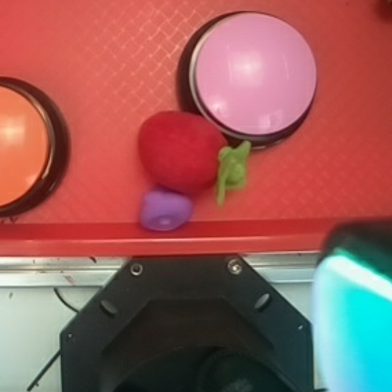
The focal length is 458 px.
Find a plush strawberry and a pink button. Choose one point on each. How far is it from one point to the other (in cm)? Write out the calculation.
Plush strawberry: at (183, 151), depth ≈ 25.3 cm
Pink button: at (255, 76), depth ≈ 26.1 cm
Difference in the image plane ≈ 5.9 cm
Depth difference = 26.1 − 25.3 = 0.8 cm
Total distance = √(difference in the image plane² + depth difference²) = √(5.9² + 0.8²) = 6.0 cm
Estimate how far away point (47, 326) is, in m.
0.285
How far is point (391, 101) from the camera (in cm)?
29.6
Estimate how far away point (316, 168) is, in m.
0.292
